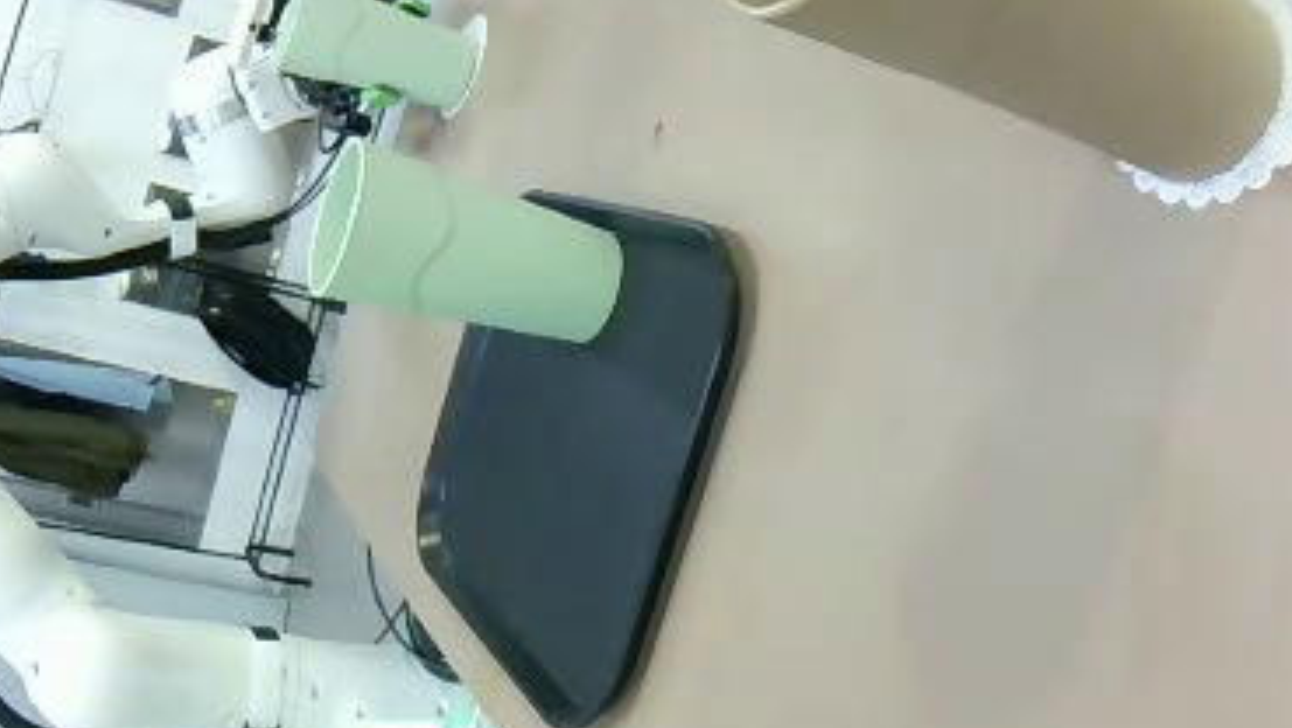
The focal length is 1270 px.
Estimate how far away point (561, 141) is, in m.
0.824
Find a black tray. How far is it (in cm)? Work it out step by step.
Position in the image: (572, 449)
Opposite edges: (504, 667), (641, 211)
Size in pixels = sqrt((641 - 504)**2 + (667 - 211)**2) = 476 px
Real size ~ 26.3 cm
Depth = focal length * real size / size in pixels = 1270 * 26.3 / 476 = 70.2 cm
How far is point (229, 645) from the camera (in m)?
1.076
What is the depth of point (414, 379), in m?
0.993
